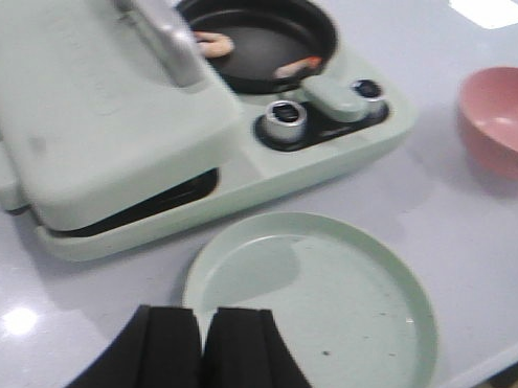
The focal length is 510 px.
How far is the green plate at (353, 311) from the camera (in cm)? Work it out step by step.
Actual size ≈ 18.5 cm
Edge pixels: (218, 236), (428, 383)
Size in the image = √((428 − 218)² + (383 − 236)²) = 256 px
Depth = focal length × actual size ÷ size in the image = 510 × 18.5 ÷ 256 = 36.9 cm
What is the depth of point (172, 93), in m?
0.37
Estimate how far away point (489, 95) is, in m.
0.52
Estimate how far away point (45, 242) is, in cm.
36.8
